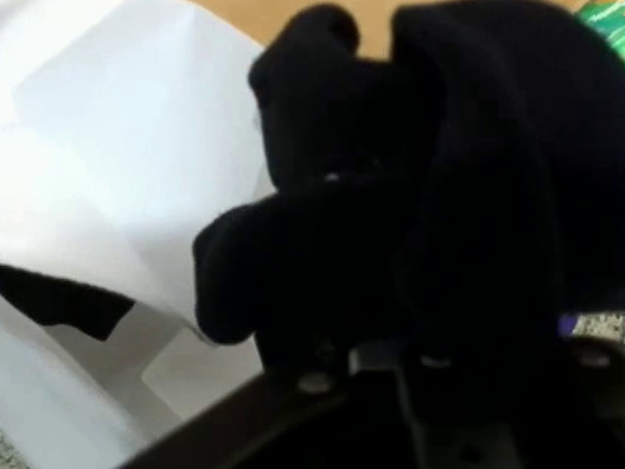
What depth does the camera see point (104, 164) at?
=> 0.263 m.
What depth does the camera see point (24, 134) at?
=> 0.297 m.
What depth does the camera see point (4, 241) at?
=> 0.196 m.
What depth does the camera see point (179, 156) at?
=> 0.250 m.
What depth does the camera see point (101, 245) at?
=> 0.209 m.
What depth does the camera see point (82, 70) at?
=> 0.323 m.
